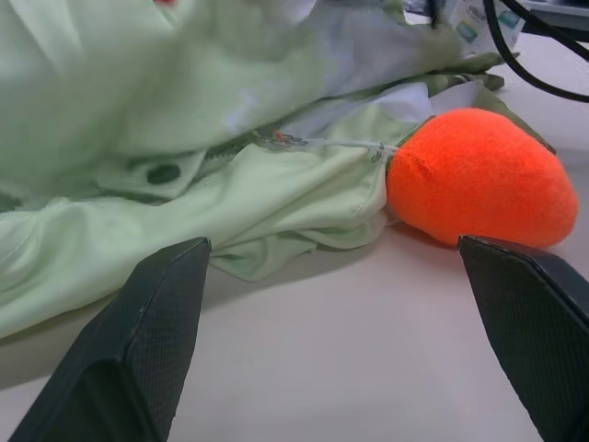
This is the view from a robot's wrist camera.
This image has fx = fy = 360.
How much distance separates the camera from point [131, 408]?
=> 0.061 m.
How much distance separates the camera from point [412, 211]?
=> 0.191 m.
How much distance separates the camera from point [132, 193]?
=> 0.171 m.
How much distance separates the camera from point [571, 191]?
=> 0.167 m.
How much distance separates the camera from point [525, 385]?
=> 0.074 m.
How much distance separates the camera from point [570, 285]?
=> 0.067 m.
